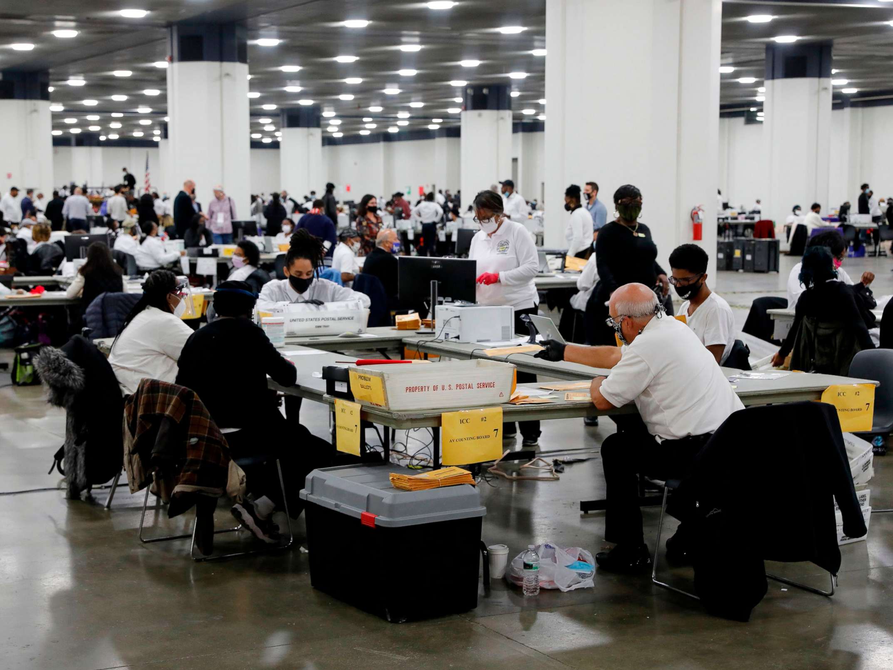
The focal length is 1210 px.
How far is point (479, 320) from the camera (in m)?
6.02
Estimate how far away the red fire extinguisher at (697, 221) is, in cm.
1116.4
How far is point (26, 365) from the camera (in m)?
9.56
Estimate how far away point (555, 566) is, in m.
4.35
